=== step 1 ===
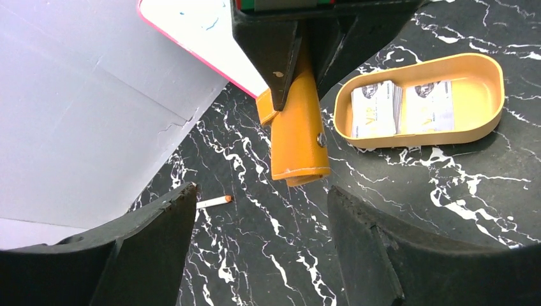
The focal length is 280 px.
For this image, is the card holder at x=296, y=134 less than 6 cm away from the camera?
no
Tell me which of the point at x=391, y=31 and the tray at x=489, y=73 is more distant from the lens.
tray at x=489, y=73
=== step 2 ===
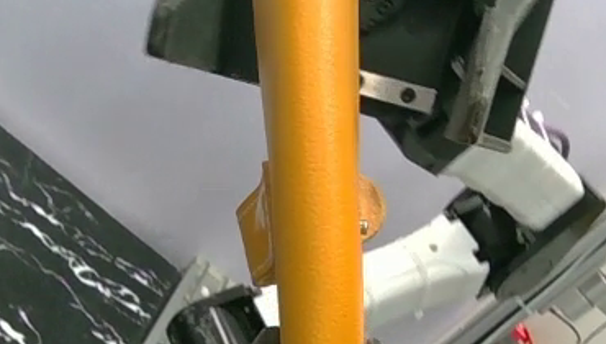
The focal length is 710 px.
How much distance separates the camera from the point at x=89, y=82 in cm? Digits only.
79.6
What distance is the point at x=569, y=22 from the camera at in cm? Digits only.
71.9
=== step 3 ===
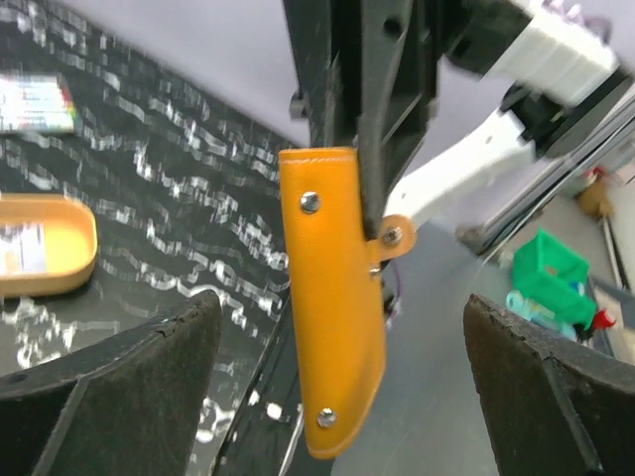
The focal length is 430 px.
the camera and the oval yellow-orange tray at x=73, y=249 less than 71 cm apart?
yes
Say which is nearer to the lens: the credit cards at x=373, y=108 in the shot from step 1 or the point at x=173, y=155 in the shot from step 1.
credit cards at x=373, y=108 in the shot from step 1
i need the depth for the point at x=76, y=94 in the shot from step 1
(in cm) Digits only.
53.8
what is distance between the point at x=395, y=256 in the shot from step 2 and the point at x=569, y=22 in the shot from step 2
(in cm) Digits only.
32.8
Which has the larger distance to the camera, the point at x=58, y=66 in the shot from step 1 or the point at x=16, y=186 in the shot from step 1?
point at x=16, y=186 in the shot from step 1
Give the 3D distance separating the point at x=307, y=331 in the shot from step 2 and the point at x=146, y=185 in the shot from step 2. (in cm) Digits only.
73.2
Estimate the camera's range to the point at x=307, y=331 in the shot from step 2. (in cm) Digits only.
11.7
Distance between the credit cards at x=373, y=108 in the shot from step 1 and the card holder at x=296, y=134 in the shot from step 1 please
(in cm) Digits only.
29.5
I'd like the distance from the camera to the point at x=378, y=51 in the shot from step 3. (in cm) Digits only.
16.5
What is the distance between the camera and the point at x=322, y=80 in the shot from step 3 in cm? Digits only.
17.3
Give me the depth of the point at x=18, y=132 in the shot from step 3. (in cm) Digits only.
57.4
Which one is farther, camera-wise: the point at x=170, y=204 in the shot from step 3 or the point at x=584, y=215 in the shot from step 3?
point at x=584, y=215 in the shot from step 3
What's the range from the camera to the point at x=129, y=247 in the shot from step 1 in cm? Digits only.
7.6
